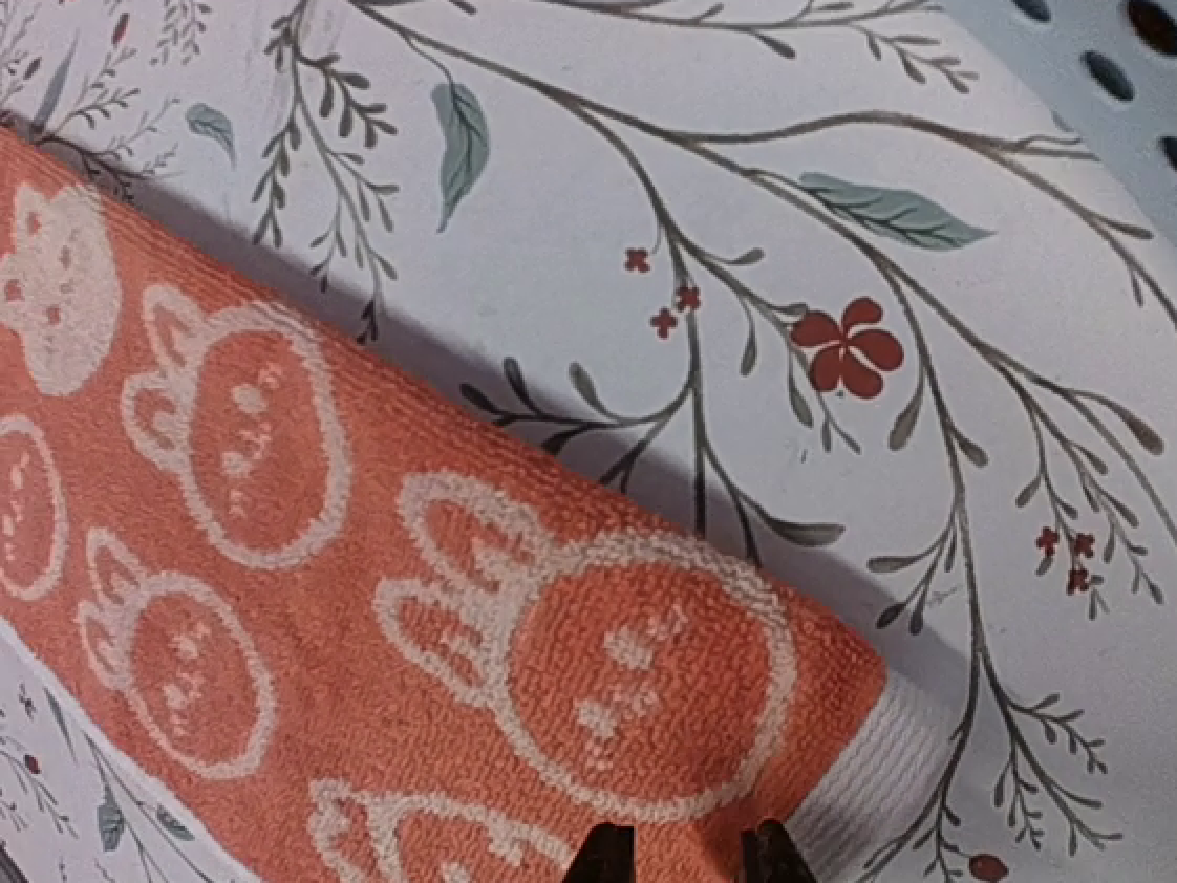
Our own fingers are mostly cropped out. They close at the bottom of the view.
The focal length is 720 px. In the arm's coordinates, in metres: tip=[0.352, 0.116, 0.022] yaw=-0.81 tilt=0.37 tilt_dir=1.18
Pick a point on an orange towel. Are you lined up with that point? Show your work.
Orange towel: pixel (403, 655)
Where the gripper would land: (698, 798)
Offset right in the picture ≈ -0.051 m
Offset up in the picture ≈ 0.022 m
Picture right, in the arm's axes = (cos(yaw), sin(yaw)) = (cos(-0.81), sin(-0.81)) = (0.689, -0.724)
Picture up, in the arm's axes = (-sin(yaw), cos(yaw)) = (0.724, 0.689)
Move = offset right * picture right + offset up * picture up = -0.051 * (0.689, -0.724) + 0.022 * (0.724, 0.689) = (-0.019, 0.052) m
Target = tip + move = (0.352, 0.116) + (-0.019, 0.052) = (0.333, 0.168) m
Length of the move = sqrt((-0.019)^2 + 0.052^2) = 0.055 m
Lined up (within 0.02 m)? 0.055 >= 0.02, so no
